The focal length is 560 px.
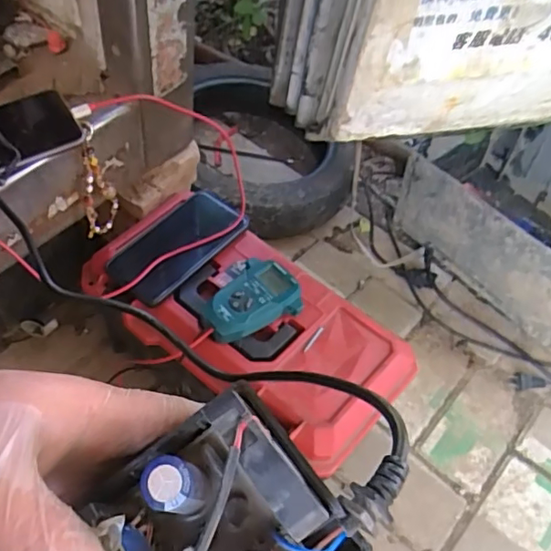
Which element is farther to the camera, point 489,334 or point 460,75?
point 489,334

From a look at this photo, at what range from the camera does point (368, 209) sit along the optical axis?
3.396ft

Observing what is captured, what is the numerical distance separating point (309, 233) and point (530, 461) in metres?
0.450

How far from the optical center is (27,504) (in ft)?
0.509

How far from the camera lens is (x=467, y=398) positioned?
79.8cm

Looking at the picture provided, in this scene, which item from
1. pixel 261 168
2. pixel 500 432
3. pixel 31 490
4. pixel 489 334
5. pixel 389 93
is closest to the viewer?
pixel 31 490

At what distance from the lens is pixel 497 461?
29.12 inches

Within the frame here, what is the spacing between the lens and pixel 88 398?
0.630ft

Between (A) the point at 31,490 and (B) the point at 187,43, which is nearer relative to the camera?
(A) the point at 31,490

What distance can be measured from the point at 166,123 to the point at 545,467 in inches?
25.23

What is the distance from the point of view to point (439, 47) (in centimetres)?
50.0

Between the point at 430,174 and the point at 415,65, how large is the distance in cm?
36.1

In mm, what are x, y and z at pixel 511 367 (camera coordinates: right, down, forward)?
(332, 136, 838)

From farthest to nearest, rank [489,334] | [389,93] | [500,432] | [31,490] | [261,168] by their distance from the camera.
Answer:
[261,168]
[489,334]
[500,432]
[389,93]
[31,490]

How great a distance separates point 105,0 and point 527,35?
367 millimetres

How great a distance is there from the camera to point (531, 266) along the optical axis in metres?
0.778

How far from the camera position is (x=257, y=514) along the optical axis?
19.4 cm

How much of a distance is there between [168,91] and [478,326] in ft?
1.835

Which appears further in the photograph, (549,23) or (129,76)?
(129,76)

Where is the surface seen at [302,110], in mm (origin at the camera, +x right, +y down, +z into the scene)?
(22, -152, 563)

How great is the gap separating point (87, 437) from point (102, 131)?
44.6cm

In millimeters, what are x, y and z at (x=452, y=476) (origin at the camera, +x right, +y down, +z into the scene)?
(221, 258, 717)

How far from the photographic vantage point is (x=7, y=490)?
6.13 inches
